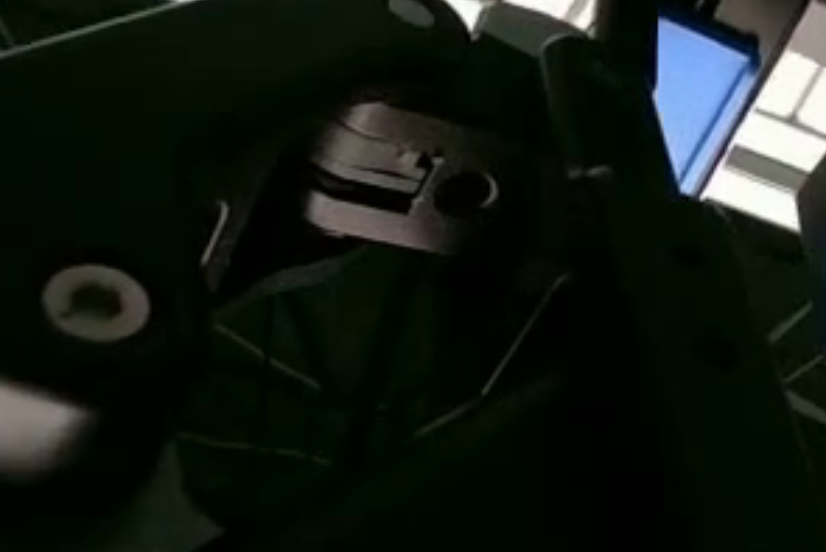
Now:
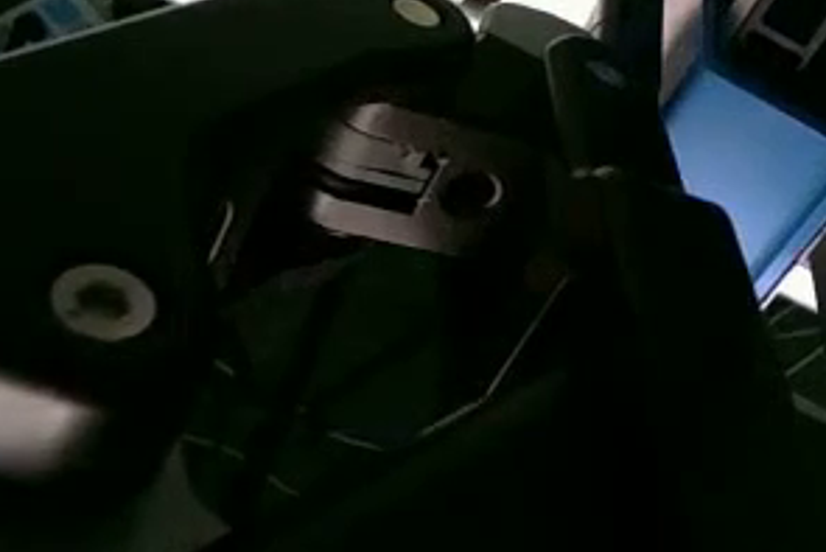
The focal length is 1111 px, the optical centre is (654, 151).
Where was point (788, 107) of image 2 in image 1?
[696, 26]
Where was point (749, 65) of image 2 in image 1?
[669, 0]
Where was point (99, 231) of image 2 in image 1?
on the gripper
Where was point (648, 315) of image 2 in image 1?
on the gripper
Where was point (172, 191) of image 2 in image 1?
on the gripper
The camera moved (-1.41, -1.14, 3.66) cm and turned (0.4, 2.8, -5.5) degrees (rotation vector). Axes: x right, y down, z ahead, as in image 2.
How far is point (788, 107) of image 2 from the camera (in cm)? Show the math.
Same point in image 1: (696, 26)
Lens distortion: small
Without the rotation = (696, 26) rotated by (-0.4, -2.8, 5.5) degrees = (653, 36)
Parallax in x = 653 - 788 = -135 px
Pixels from centre = 653 - 654 = -1 px
Depth = (focal length · move right - pixels from centre · move ahead) / parallax = (1111 · (-1.41) - (-1) · 3.66) / (-135) = (-1566.51 - (-3.66)) / (-135) = -1562.85 / (-135) = 11.6 cm
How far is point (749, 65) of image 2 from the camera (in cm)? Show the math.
Same point in image 1: (669, 0)
Lens distortion: small
Without the rotation = (669, 0) rotated by (-0.4, -2.8, 5.5) degrees = (629, 7)
Parallax in x = 629 - 749 = -120 px
Pixels from centre = 629 - 654 = -25 px
Depth = (focal length · move right - pixels from centre · move ahead) / parallax = (1111 · (-1.41) - (-25) · 3.66) / (-120) = (-1566.51 - (-91.5)) / (-120) = -1475.01 / (-120) = 12.3 cm
